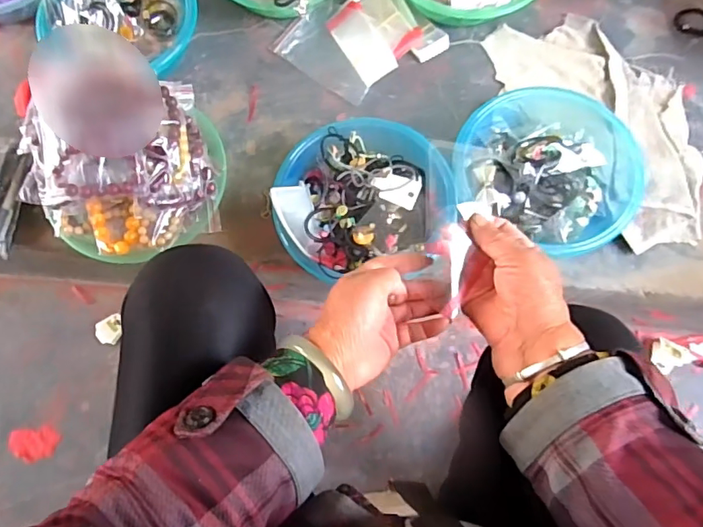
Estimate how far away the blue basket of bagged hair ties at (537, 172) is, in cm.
68.2
